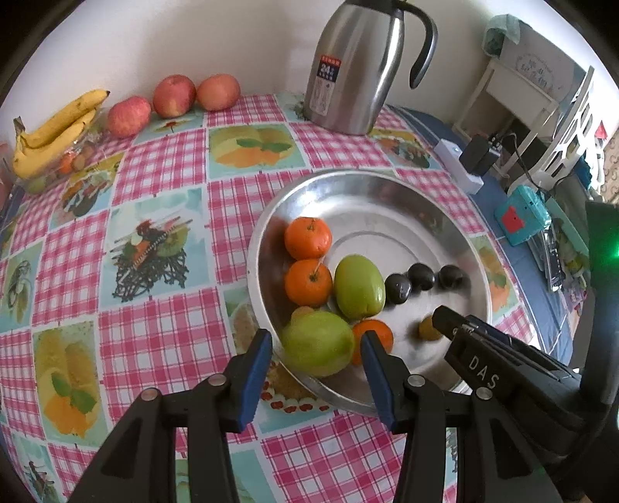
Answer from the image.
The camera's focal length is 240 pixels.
What is the distance between the camera and the point at column 481, row 390? No need to be exact. Reply in plain English. I'd say 6 centimetres.
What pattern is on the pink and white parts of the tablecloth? The pink and white parts have a checked gingham pattern.
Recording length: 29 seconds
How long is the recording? The recording is 29 seconds long.
Estimate how far from the lens the point at column 156, row 305 is. No need to be exact. Reply in plain English. Approximately 17 centimetres.
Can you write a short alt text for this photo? A robot gripper reaches over a metal bowl of fruit on a colourful tablecloth.
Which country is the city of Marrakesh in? Marrakesh is in Morocco.
What depth would a depth sensor at the camera report for the green mango located at column 360, row 286? No need to be exact. Reply in plain English. Somewhere near 17 centimetres.
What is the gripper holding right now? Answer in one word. Nothing
